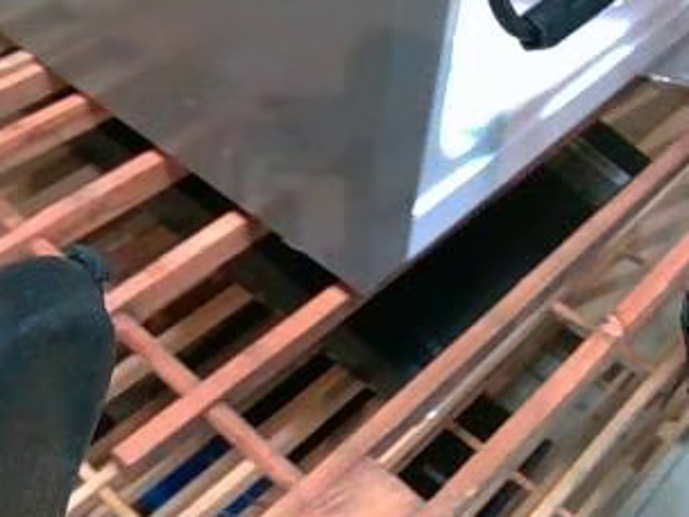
Question: Estimate the distance between the camera and point x=252, y=105. [millimeters]
Answer: Roughly 291 millimetres.

Question: Depth to point x=585, y=103, please. [millimeters]
Answer: Roughly 349 millimetres.

Question: Find the depth of point x=604, y=350. [millimeters]
Answer: Depth: 305 millimetres.

Question: How much farther away does point x=635, y=513 sit than point x=159, y=116 (millimeters)?
Answer: The gap is 600 millimetres.

Question: Range to point x=533, y=23 (millimeters)?
Answer: Estimated at 280 millimetres.

Question: How distant is point x=533, y=23 from point x=635, y=513 (millimeters)?
Answer: I'd say 768 millimetres.

Question: What is the depth value of point x=540, y=395 (millimeters)?
Answer: It's roughly 291 millimetres from the lens.

